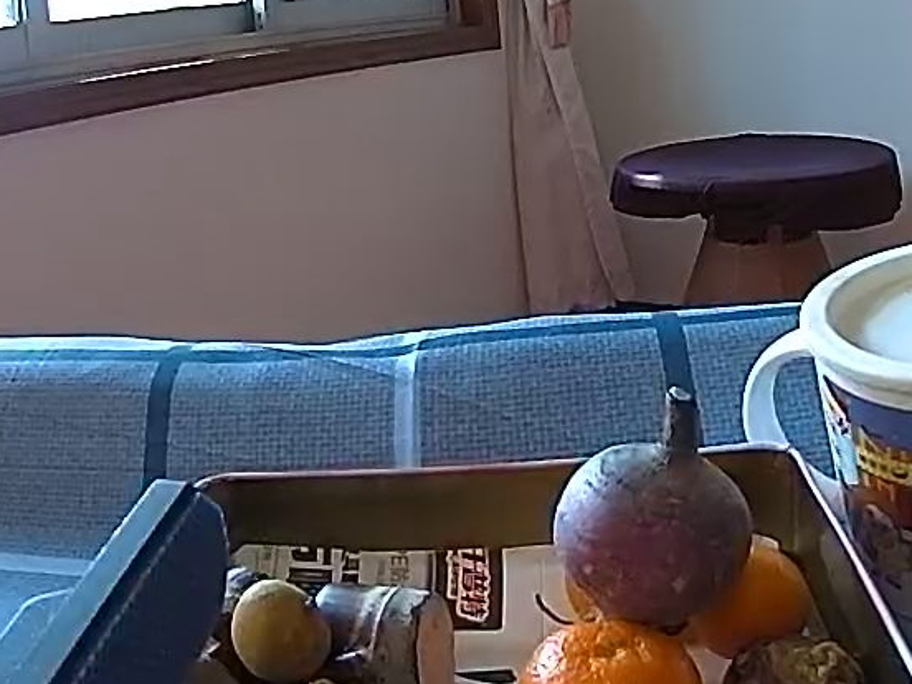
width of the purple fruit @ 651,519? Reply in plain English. The purple fruit @ 651,519 measures 4.6cm across.
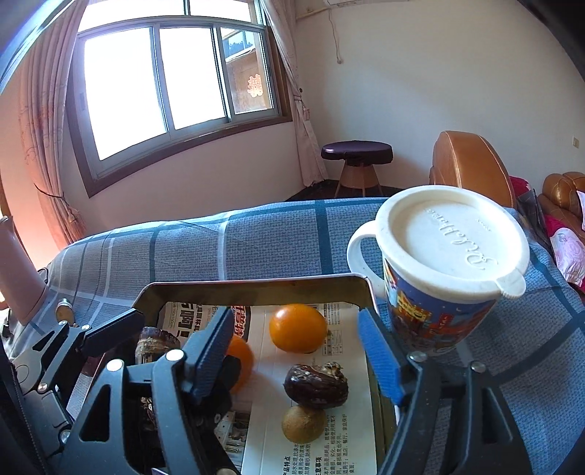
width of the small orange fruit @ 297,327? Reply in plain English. The small orange fruit @ 297,327 measures 4.1cm across.
